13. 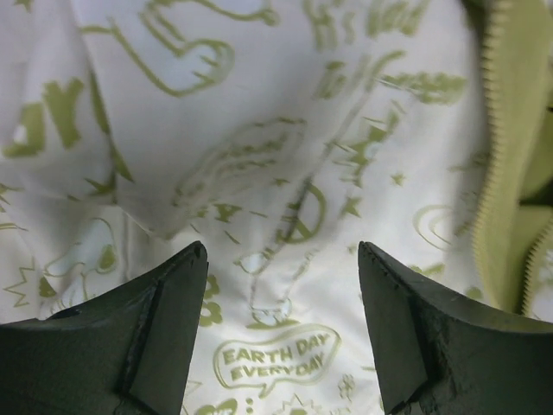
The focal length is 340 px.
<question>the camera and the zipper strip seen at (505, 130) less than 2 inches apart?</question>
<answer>no</answer>
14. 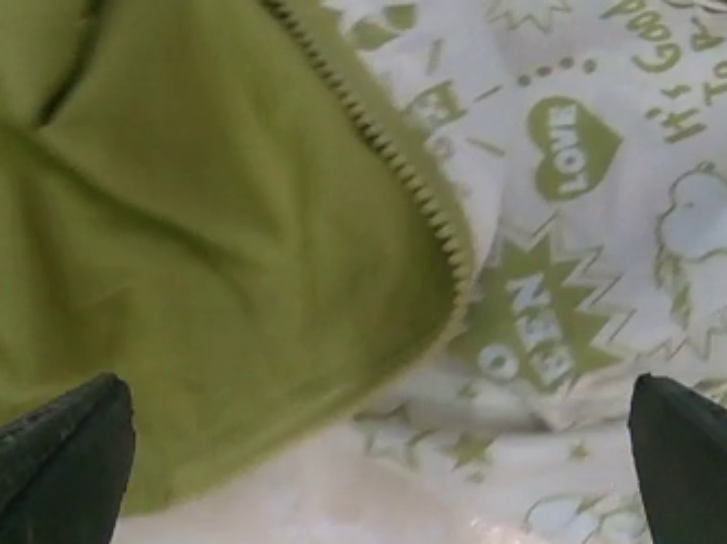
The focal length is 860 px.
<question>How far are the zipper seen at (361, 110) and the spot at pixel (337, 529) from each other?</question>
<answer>approx. 4.8 inches</answer>
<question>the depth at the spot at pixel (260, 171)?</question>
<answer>approx. 8.5 inches</answer>
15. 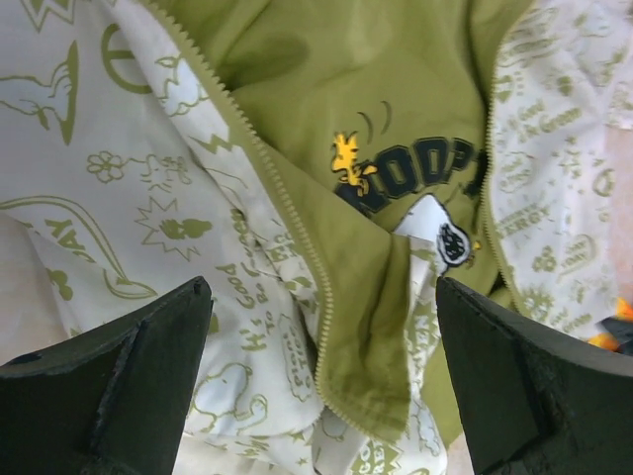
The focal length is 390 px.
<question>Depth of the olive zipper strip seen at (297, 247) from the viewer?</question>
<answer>approx. 8.3 inches</answer>
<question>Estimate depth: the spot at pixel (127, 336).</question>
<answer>approx. 3.5 inches</answer>
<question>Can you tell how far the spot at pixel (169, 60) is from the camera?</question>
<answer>approx. 6.5 inches</answer>
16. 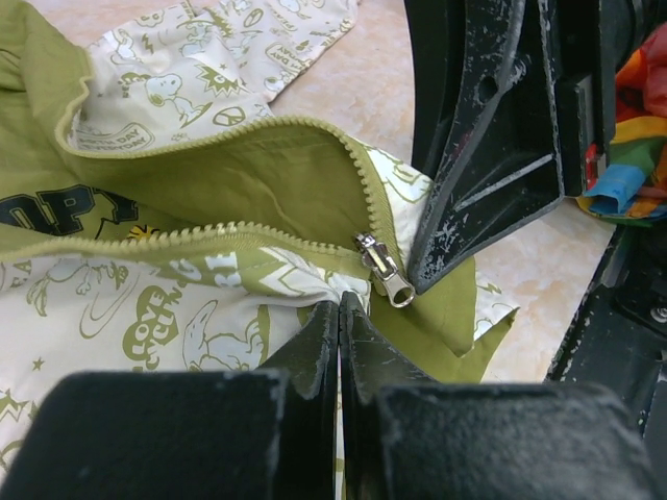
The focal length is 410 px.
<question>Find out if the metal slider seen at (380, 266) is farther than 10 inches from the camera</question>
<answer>no</answer>
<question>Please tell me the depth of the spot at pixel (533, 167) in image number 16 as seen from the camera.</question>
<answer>approx. 6.5 inches</answer>
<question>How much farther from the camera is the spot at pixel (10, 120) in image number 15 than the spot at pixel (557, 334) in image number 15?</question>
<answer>approx. 3.2 inches</answer>
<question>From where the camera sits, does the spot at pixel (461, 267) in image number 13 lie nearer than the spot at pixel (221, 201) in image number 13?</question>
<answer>no</answer>
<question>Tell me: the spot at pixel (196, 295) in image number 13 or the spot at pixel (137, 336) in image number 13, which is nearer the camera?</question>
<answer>the spot at pixel (137, 336) in image number 13</answer>
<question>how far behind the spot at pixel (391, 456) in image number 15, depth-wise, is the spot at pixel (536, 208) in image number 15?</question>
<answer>approx. 4.4 inches</answer>
